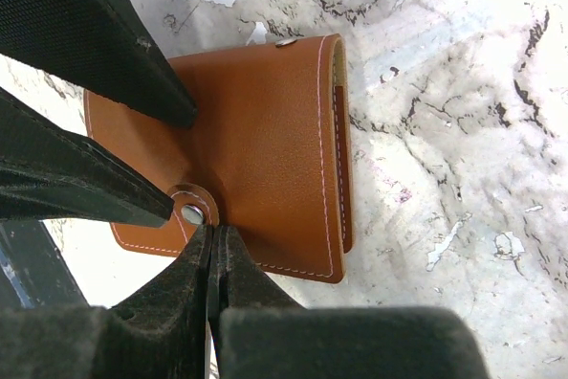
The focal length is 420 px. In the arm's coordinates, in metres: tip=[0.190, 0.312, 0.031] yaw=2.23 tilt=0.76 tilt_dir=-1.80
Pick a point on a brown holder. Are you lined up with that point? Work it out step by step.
Brown holder: pixel (254, 167)
Where the gripper would land, going straight down: (244, 214)
Gap right in the picture ≈ 0.014 m
Gap up in the picture ≈ 0.026 m
Picture right, in the arm's axes = (cos(yaw), sin(yaw)) = (cos(2.23), sin(2.23)) = (-0.612, 0.790)
Picture up, in the arm's axes = (-sin(yaw), cos(yaw)) = (-0.790, -0.612)
Move = gap right × picture right + gap up × picture up = 0.014 × (-0.612, 0.790) + 0.026 × (-0.790, -0.612) = (-0.029, -0.005) m
New position = tip + move = (0.190, 0.312) + (-0.029, -0.005) = (0.161, 0.307) m
Length of the move = √((-0.029)² + (-0.005)²) = 0.029 m
Lined up (within 0.02 m)? 0.029 ≥ 0.02, so no
